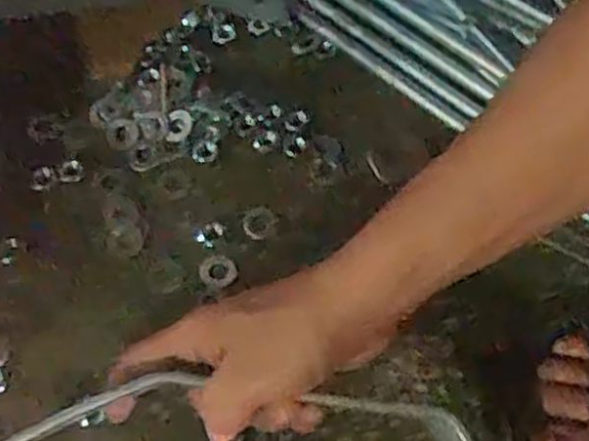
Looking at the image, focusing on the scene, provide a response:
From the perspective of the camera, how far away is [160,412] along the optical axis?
1.578 feet

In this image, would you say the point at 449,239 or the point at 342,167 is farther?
the point at 342,167

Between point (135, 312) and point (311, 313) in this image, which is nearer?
point (311, 313)

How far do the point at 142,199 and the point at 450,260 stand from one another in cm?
25.7

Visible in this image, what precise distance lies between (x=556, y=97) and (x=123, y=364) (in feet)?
0.858

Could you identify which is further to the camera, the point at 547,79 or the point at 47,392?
the point at 47,392

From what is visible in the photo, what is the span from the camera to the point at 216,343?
0.398 m

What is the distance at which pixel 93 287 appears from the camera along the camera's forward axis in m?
0.526

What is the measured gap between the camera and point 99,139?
57.8 centimetres

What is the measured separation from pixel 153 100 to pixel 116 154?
0.054 meters

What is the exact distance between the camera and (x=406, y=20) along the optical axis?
2.032ft

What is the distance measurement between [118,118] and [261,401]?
28.6 cm

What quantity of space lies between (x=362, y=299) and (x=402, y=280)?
0.022 metres

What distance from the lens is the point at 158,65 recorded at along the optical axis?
1.991 feet

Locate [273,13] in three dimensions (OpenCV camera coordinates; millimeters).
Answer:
(-17, -170, 637)

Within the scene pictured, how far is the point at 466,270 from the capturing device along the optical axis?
1.284ft

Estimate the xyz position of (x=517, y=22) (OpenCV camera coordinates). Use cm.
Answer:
(17.2, -15.3, 60.4)

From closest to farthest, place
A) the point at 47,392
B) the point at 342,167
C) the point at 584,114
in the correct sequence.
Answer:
the point at 584,114
the point at 47,392
the point at 342,167

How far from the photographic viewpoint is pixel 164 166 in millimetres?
573

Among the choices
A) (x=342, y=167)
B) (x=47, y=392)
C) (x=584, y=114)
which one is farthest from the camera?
(x=342, y=167)

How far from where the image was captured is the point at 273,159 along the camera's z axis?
0.582m

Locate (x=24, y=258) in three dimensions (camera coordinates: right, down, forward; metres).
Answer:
(-0.182, 0.025, 0.519)

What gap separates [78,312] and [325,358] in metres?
0.209
